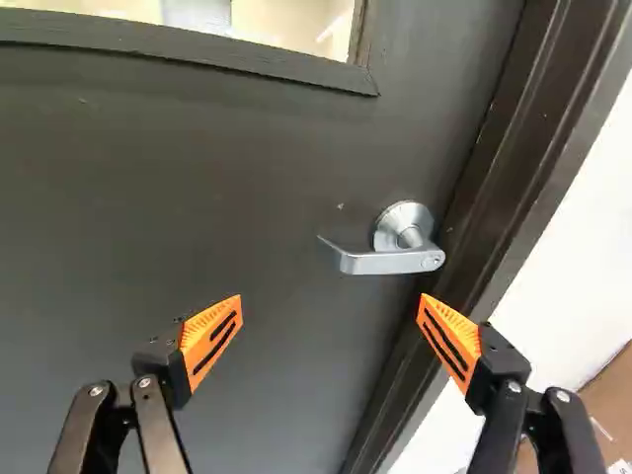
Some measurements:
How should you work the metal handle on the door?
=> Grip the lever and rotate it gently downward, without forcing it if it resists.
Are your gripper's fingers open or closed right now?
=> Open, spread wide apart
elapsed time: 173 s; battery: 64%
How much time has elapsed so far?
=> 173 s
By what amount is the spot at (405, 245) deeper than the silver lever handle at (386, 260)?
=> 0.048m
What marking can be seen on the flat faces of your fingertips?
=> Dark parallel stripes
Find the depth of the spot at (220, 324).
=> 0.155m
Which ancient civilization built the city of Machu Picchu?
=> The Inca
